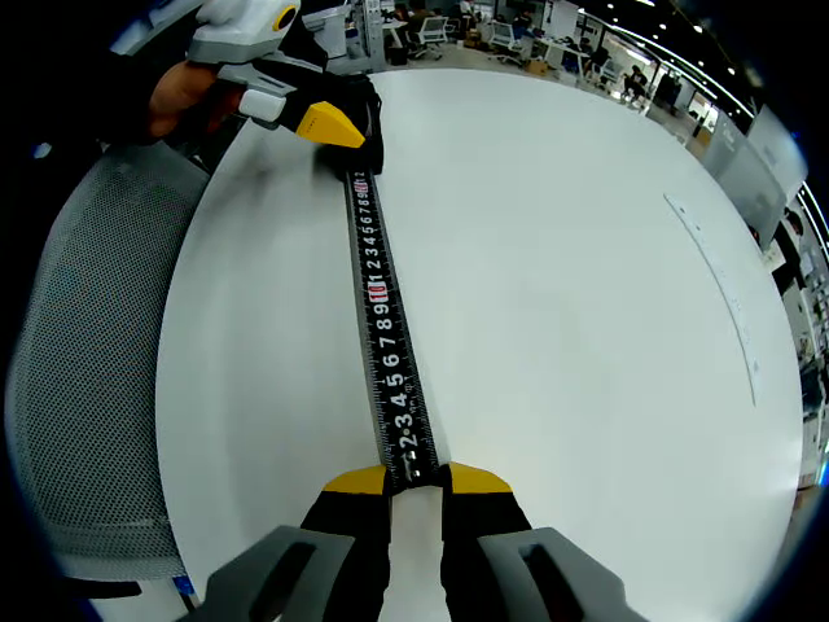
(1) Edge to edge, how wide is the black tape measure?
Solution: 22 millimeters
